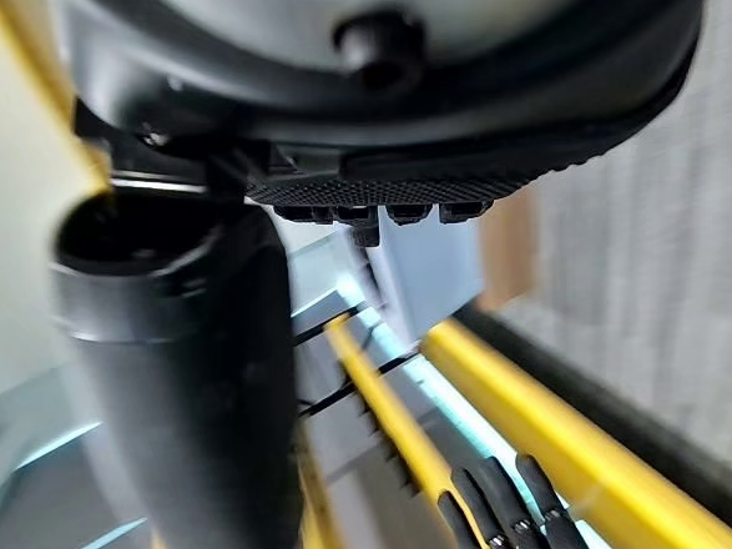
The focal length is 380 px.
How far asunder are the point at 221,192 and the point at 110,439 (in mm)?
49

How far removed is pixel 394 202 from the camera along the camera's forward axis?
0.084 meters

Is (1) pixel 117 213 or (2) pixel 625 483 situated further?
(2) pixel 625 483

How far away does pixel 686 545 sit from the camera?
29.16 inches

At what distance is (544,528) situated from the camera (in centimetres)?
24.4

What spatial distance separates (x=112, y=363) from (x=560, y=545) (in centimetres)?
29.0

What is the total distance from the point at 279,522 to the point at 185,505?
0.020m

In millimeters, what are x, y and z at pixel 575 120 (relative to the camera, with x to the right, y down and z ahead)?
(31, -23, 57)

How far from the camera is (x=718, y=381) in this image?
739 mm

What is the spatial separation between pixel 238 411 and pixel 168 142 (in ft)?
0.151

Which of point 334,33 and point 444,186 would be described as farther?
point 444,186

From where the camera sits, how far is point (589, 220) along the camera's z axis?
82.9cm

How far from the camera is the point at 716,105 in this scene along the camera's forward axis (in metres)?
0.548

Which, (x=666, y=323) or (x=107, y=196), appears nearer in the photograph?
(x=107, y=196)

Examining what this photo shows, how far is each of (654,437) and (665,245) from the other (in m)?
0.558

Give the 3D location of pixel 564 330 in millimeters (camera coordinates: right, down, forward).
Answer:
(557, 155, 1055)

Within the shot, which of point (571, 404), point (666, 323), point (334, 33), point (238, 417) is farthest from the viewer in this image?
point (571, 404)

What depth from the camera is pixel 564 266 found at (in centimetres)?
95.0

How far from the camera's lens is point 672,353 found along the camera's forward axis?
80.1 centimetres

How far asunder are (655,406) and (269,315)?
1.142m

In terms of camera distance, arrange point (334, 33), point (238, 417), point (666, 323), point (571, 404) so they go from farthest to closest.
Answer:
1. point (571, 404)
2. point (666, 323)
3. point (238, 417)
4. point (334, 33)

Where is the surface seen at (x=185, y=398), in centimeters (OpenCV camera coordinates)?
(-3.1, 2.1, 6.3)

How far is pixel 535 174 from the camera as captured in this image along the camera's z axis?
0.228 ft
